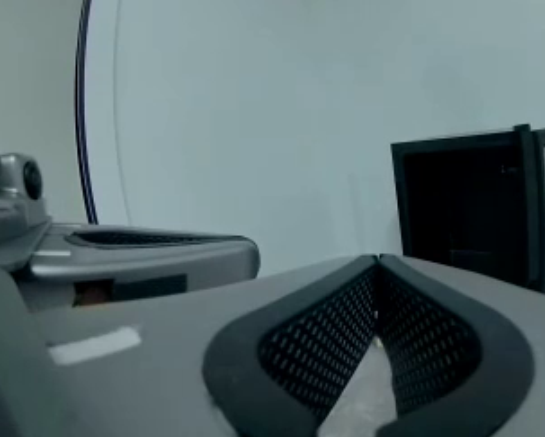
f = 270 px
less depth (the point at (488,101) vs the point at (241,45))	The point at (488,101).
direct distance the point at (283,175)–the point at (335,90)	49.4 cm.
depth to the point at (335,90)	121.9 cm.
the point at (184,157) z distance from camera	102.3 cm.
the point at (283,175) distance to camera	123.3 cm.
depth of the point at (267,99)	113.8 cm.
